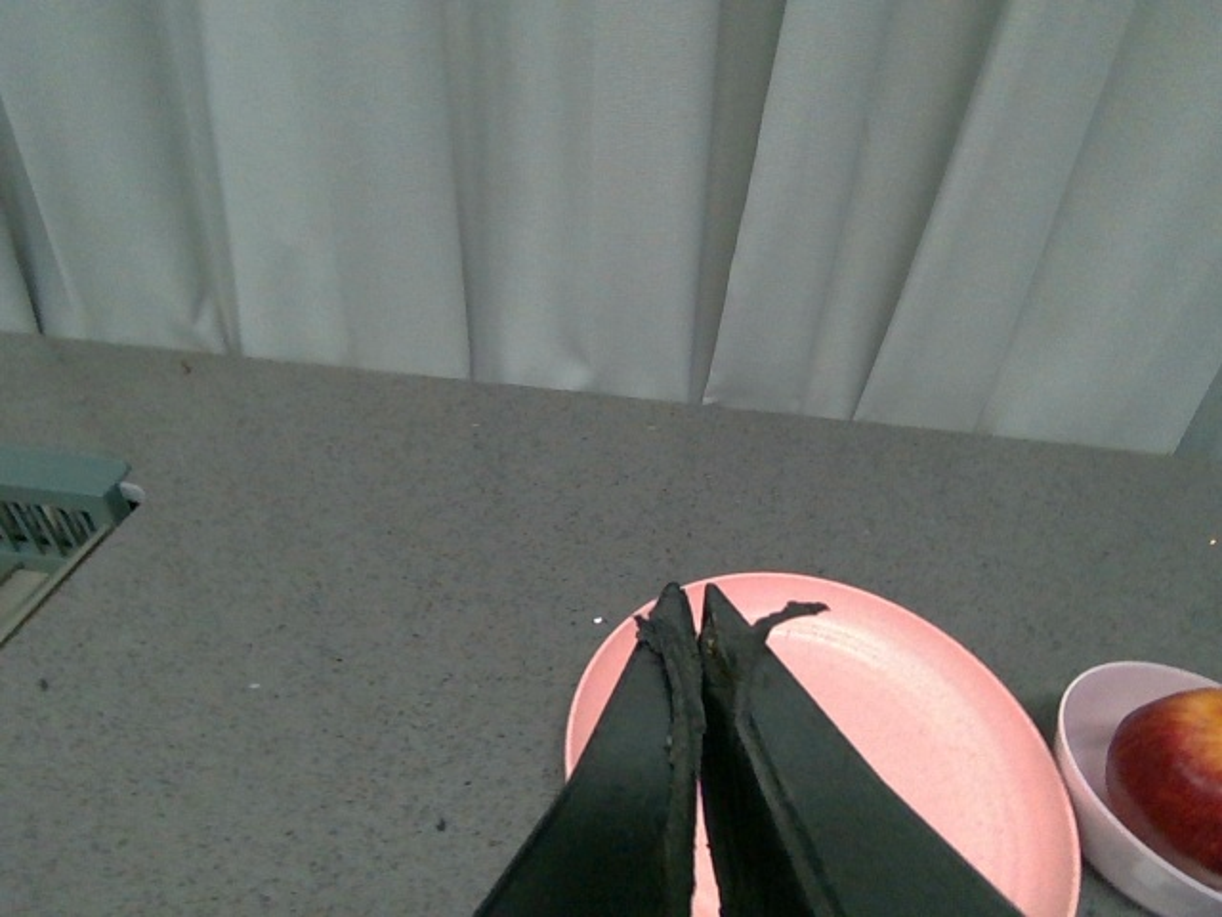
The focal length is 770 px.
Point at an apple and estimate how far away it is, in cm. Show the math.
Position in the image: (1165, 753)
Edges: (1163, 698), (1163, 856)
Span in pixels = 856 - 698 = 158 px
Real span ~ 6.5 cm
Distance from the camera = focal length * real span / span in pixels = 770 * 6.5 / 158 = 31.7 cm
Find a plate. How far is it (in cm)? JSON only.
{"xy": [930, 717], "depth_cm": 39.3}
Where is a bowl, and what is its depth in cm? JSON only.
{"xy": [1114, 688], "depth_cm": 38.2}
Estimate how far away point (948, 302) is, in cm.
56.5
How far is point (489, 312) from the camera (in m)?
0.632
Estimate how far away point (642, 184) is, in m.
0.541
